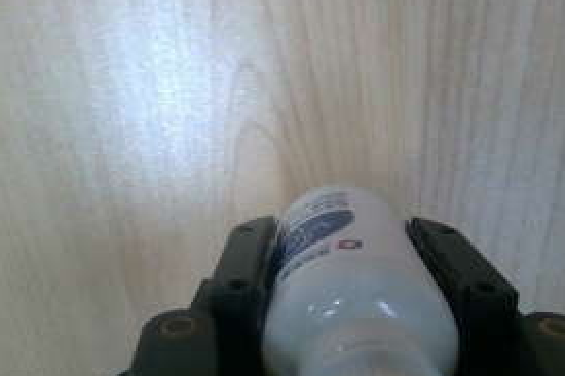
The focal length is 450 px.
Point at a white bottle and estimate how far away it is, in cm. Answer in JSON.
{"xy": [360, 340], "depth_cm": 6.4}
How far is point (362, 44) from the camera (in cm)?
11.1
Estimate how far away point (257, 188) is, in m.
0.13
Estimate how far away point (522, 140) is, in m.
0.12
